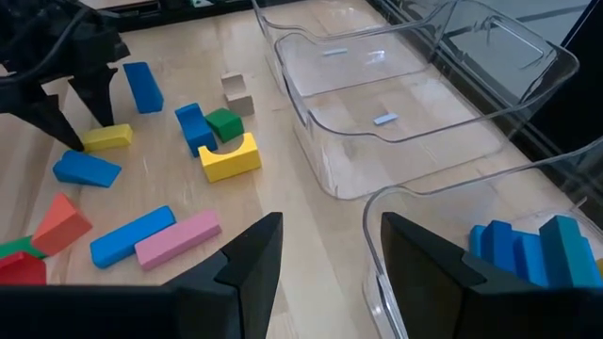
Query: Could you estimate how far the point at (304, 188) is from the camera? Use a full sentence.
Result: The distance from the camera to the point at (304, 188) is 32.6cm.
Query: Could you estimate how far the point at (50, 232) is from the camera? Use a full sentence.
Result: The distance from the camera to the point at (50, 232) is 27.6cm.
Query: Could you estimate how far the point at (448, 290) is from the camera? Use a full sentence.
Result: The distance from the camera to the point at (448, 290) is 6.5cm.
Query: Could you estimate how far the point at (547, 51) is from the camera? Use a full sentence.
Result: The distance from the camera to the point at (547, 51) is 29.2cm.
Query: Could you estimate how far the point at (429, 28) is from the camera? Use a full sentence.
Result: The distance from the camera to the point at (429, 28) is 45.6cm.
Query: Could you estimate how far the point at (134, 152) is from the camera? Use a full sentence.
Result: The distance from the camera to the point at (134, 152) is 37.0cm.
